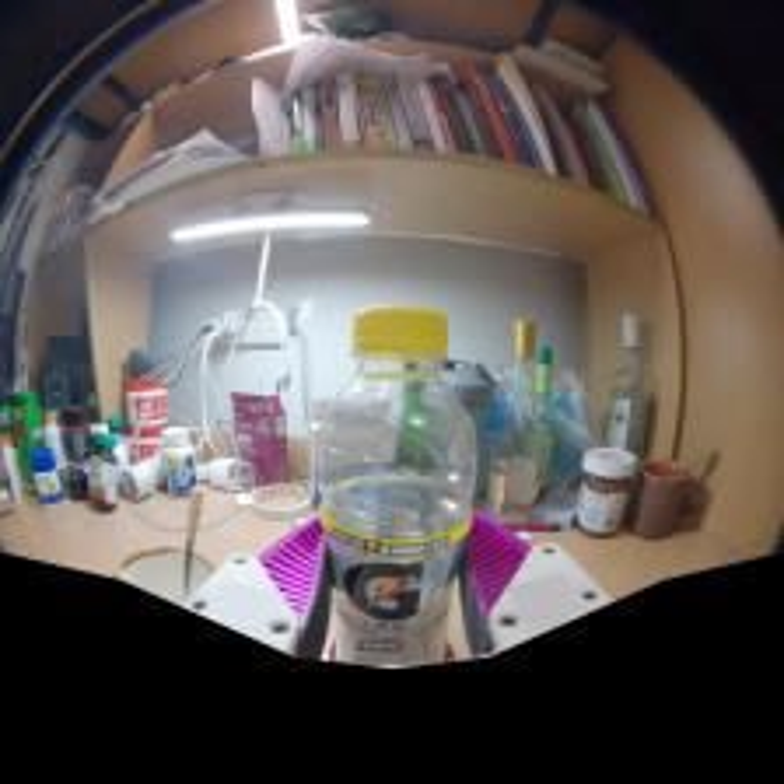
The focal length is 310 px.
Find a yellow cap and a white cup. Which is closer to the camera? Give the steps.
Yellow cap: at (400, 334), depth ~ 9.3 cm
White cup: at (141, 481), depth ~ 33.9 cm
Depths: 9.3 < 33.9
Answer: yellow cap
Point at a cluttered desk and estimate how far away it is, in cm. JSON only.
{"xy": [211, 526], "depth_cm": 33.1}
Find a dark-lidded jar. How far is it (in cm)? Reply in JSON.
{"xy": [610, 491], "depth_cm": 30.9}
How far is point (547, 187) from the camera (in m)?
0.295
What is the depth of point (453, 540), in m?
0.095
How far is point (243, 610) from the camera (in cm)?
6.0
